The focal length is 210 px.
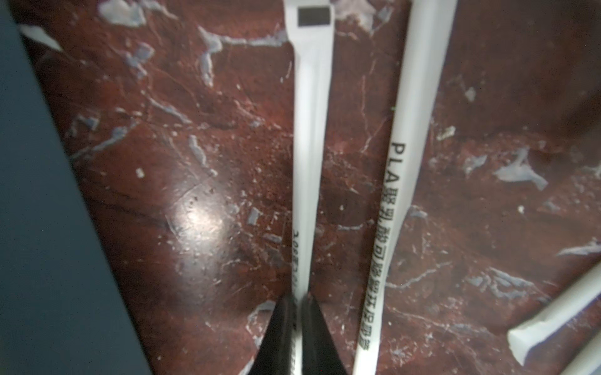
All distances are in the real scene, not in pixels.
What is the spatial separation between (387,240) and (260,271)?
0.057 meters

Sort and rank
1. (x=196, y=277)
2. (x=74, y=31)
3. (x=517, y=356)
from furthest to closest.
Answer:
1. (x=517, y=356)
2. (x=196, y=277)
3. (x=74, y=31)

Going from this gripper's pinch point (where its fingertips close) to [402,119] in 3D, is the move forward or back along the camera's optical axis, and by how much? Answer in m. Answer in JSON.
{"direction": "back", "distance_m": 0.018}

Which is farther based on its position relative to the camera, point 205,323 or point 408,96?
point 205,323

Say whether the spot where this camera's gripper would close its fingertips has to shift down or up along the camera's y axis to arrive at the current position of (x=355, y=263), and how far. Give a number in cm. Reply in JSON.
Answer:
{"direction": "up", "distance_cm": 1.7}

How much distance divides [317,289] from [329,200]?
0.041m

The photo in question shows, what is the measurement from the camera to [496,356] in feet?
0.390

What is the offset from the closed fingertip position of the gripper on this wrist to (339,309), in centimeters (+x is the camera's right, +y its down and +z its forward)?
(2.0, 0.6, 0.7)

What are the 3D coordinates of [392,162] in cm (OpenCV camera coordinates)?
(3.7, -0.8, 8.2)

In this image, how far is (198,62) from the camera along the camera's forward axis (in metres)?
0.071

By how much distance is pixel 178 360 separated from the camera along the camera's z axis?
0.335 feet

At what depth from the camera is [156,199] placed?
0.268 feet

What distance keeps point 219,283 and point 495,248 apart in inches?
5.09

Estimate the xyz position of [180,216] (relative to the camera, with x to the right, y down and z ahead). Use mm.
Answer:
(-46, 12, 84)

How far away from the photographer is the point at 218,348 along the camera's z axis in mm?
102

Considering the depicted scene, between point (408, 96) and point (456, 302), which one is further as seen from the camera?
point (456, 302)

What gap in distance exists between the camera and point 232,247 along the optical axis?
89 millimetres

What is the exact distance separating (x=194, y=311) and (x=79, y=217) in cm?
5.7

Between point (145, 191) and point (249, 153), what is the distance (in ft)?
0.138

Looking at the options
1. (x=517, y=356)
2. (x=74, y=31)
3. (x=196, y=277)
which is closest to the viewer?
(x=74, y=31)

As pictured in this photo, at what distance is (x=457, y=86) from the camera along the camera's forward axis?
0.264ft

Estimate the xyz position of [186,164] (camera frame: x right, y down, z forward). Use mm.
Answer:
(-41, -7, 79)

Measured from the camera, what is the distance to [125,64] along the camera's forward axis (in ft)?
0.229

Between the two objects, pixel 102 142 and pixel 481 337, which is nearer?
pixel 102 142

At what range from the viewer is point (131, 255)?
0.285ft

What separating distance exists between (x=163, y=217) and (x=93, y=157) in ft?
0.101

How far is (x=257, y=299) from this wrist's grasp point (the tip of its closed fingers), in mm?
19
